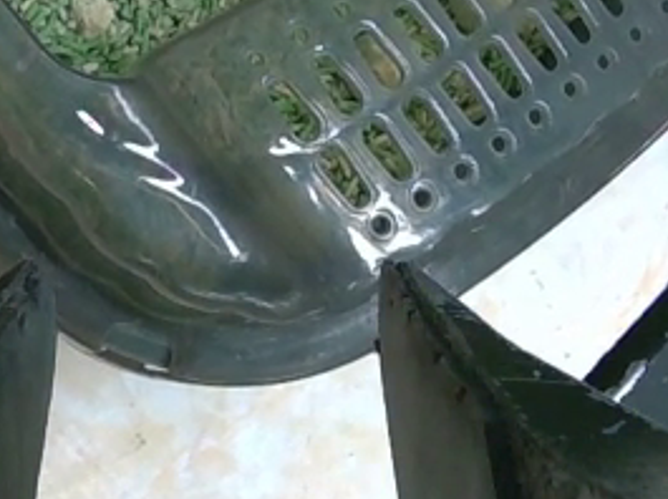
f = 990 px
### Which is closer to the camera if you compare the spot at (611,432) and the spot at (321,99)?
spot at (611,432)

### I'd like the distance from the camera to the spot at (165,149). (in cm) Roughly is fine. Digits only.
16

### What is the distance between the camera and the spot at (573,273)? (in cm) Roughly is fine. Digits only.
30

### Tell me whether the spot at (218,457) is closer to the camera than the spot at (470,366).
no

